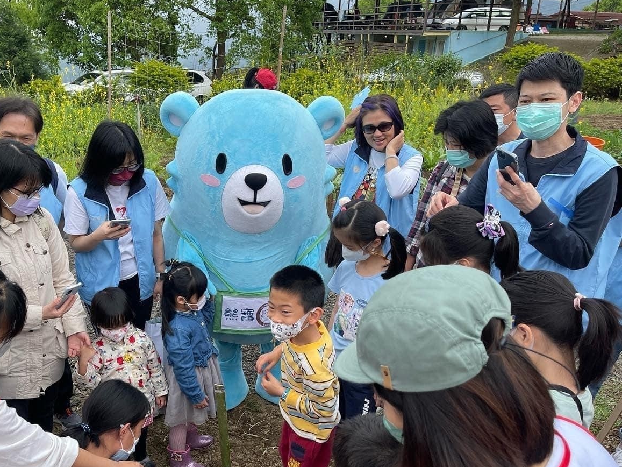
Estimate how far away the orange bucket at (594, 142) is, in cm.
342.6
